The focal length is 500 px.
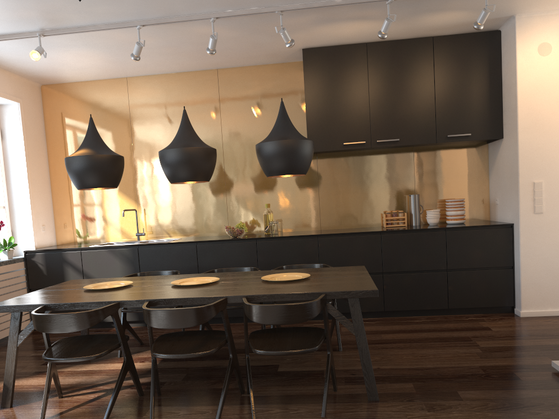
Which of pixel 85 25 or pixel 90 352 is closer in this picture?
pixel 90 352

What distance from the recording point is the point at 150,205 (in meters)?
5.89

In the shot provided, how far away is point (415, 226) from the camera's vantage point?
5.28 meters

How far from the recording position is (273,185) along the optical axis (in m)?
5.75

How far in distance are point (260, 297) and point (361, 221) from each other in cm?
290

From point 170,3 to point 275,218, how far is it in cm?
262

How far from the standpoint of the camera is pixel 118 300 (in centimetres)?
308

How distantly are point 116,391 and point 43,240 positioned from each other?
3.36 metres

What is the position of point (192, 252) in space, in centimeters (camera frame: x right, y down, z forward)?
(-90, 45, 514)

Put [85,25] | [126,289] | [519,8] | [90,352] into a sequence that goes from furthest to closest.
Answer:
[519,8] → [85,25] → [126,289] → [90,352]

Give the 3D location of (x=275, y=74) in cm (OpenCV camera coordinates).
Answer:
(-5, -151, 573)

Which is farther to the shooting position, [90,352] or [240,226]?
[240,226]

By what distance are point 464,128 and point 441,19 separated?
1076 millimetres

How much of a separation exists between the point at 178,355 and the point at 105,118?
3938mm

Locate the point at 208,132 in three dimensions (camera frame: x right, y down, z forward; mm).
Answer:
(-824, -886, 5813)

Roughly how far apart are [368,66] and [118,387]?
384 cm

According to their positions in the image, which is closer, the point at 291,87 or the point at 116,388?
the point at 116,388

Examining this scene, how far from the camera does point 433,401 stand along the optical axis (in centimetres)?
287

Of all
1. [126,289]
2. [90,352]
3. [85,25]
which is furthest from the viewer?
[85,25]

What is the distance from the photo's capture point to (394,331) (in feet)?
14.6

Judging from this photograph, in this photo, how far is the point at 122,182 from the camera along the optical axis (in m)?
5.92

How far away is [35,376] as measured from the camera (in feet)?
12.4

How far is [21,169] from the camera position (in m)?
5.54
